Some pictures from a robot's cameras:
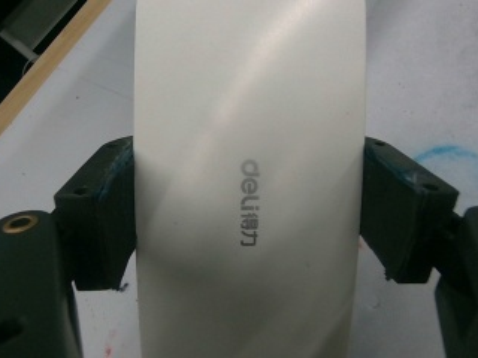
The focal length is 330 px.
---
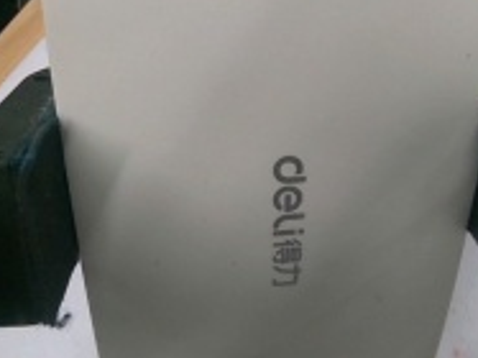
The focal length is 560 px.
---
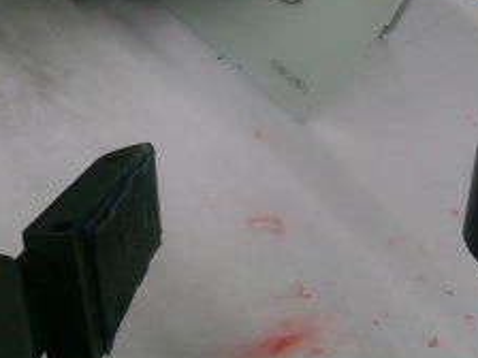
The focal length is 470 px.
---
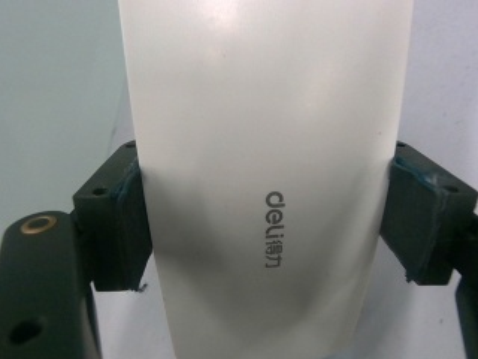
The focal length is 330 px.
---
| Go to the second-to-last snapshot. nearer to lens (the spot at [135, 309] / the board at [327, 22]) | spot at [135, 309] |
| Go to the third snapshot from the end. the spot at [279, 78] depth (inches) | 3.3 |
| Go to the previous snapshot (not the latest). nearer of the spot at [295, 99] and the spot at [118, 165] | spot at [118, 165] |
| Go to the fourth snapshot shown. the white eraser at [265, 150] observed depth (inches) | 3.4 |
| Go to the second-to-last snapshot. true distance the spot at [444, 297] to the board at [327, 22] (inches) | 5.0 |
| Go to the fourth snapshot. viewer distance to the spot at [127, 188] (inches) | 3.1 |
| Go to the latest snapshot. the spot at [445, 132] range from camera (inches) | 5.4 |
